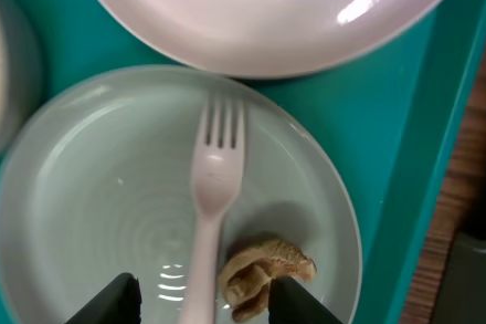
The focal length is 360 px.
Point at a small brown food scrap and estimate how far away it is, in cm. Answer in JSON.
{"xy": [274, 259], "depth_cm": 17.1}
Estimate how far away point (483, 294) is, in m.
0.167
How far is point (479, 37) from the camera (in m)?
0.150
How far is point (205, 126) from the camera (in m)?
0.176
